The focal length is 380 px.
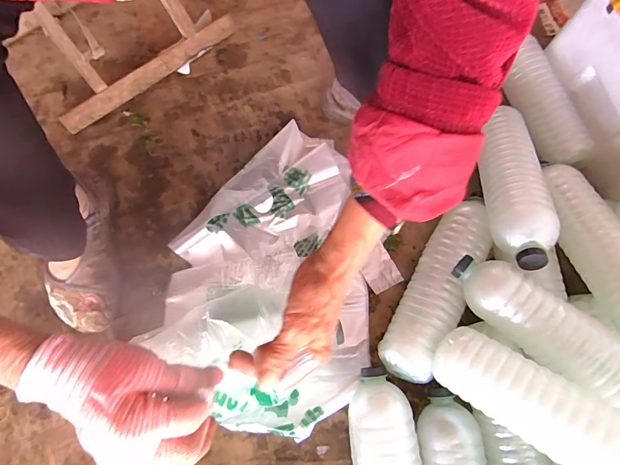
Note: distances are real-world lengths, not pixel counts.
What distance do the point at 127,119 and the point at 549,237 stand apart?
589mm

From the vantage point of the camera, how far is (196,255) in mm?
513

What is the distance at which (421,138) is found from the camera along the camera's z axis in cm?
25.1

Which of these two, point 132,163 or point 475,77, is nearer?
point 475,77

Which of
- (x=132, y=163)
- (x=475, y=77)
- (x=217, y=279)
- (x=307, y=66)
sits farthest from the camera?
(x=307, y=66)

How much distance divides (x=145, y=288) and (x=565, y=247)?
1.791 feet

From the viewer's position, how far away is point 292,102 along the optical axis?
0.600 metres

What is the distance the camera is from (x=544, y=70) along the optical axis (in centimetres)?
55.1

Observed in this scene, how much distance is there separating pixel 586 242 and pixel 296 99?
444 millimetres

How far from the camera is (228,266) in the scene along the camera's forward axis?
1.637ft

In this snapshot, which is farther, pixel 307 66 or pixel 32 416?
pixel 307 66

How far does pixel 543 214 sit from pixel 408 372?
23.0cm

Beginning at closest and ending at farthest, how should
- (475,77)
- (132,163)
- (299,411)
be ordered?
(475,77)
(299,411)
(132,163)

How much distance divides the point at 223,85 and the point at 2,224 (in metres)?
0.395

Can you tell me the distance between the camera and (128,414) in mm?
231

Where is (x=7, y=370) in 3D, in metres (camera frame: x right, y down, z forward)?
(-0.190, 0.086, 0.237)

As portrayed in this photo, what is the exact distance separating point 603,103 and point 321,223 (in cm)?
41.6

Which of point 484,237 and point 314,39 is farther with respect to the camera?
point 314,39

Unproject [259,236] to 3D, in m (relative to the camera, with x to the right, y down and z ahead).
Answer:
(-0.068, 0.005, 0.506)

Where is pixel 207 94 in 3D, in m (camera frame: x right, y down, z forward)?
(-0.163, -0.219, 0.601)

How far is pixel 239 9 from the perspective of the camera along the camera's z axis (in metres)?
0.655

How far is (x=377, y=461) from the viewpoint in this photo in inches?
15.60

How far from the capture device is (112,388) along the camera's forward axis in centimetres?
23.6
